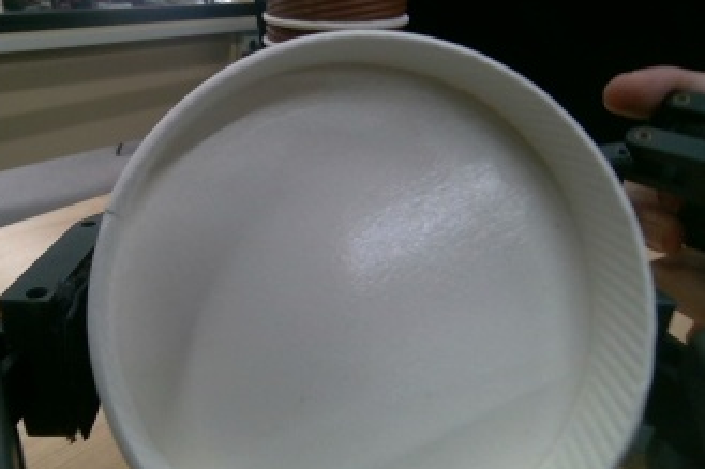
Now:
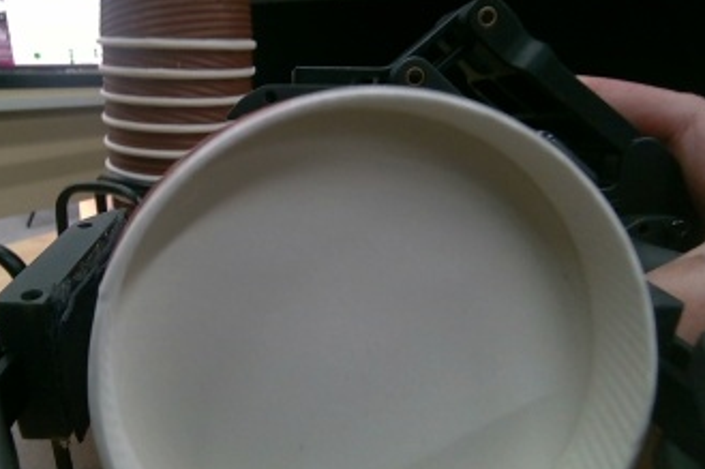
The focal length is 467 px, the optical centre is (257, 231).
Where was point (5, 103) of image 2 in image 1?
[102, 37]
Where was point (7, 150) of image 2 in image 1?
[104, 83]
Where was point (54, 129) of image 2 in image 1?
[146, 61]
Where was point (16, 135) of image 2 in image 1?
[111, 68]
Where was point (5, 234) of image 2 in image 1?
[98, 161]
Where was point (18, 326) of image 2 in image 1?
on the gripper
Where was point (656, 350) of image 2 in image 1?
on the gripper
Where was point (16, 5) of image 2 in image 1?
out of view
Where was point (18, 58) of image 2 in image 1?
out of view
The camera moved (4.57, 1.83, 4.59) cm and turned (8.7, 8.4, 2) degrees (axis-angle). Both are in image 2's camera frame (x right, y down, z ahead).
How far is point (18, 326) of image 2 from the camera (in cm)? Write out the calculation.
In image 1: it moves with the camera, so can't triangulate
Depth by eye ≈ 7.4 cm
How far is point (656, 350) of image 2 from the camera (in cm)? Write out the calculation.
In image 1: it moves with the camera, so can't triangulate
Depth by eye ≈ 8.0 cm
